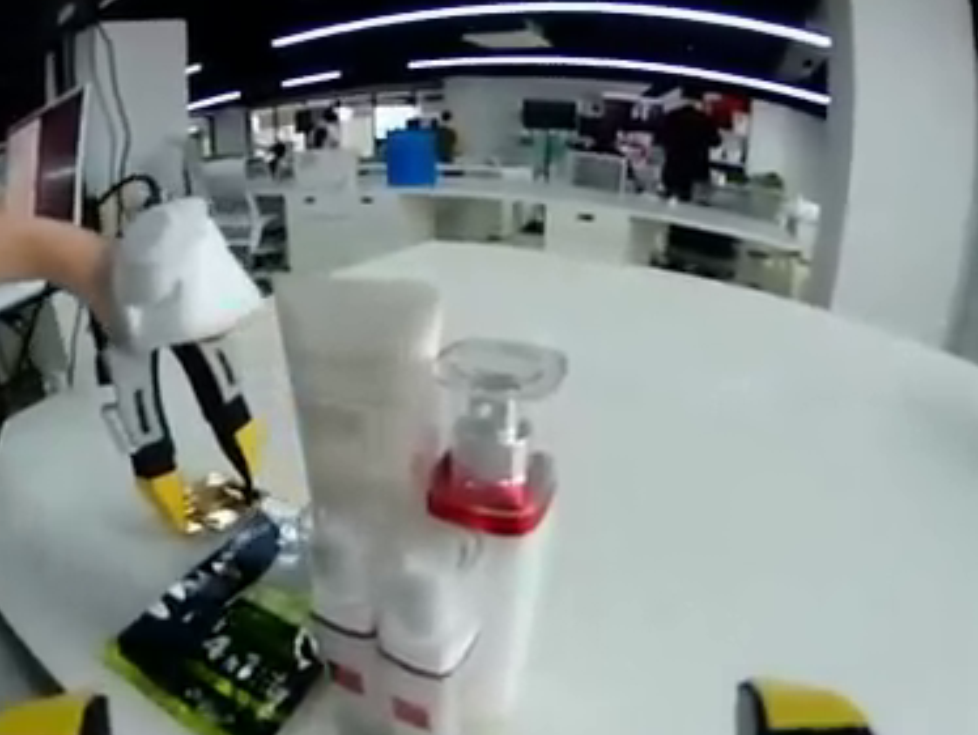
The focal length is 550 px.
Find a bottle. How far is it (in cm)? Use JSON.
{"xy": [495, 479], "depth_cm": 16.4}
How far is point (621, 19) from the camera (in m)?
3.61
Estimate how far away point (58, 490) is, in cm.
38.5
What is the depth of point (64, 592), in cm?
28.8
